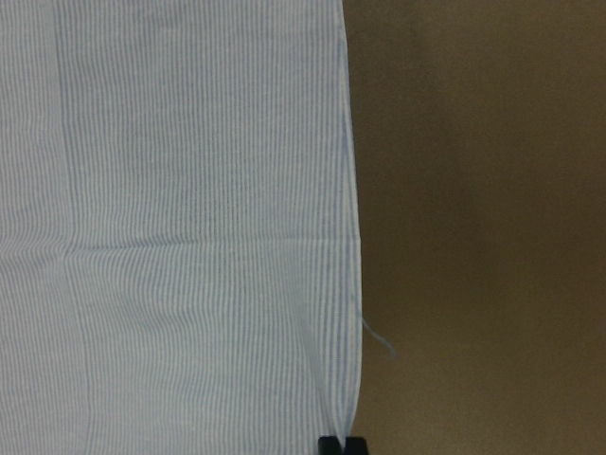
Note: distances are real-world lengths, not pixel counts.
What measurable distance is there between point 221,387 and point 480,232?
5.89 inches

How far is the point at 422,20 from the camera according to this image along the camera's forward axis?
0.708ft

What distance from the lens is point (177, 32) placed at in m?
0.22

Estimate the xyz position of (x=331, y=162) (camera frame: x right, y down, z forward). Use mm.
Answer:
(13, -31, 210)

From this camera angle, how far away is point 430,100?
217 mm

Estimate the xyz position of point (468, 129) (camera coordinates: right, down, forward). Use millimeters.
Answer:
(81, -48, 216)

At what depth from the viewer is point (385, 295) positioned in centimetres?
22.3

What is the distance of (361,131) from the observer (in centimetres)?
22.0

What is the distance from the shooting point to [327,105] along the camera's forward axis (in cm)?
21.3

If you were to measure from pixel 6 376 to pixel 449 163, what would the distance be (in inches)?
10.14

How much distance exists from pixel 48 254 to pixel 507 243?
9.17 inches

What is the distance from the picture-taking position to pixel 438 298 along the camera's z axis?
22.1 centimetres

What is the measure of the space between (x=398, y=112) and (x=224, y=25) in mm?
96

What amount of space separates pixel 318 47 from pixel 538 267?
0.502ft

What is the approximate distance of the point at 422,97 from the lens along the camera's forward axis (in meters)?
0.22

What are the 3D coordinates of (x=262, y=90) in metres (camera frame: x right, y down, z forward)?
(-0.021, -0.067, 0.217)

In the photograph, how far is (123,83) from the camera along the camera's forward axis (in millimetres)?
223

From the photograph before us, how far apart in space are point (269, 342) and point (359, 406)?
0.199ft
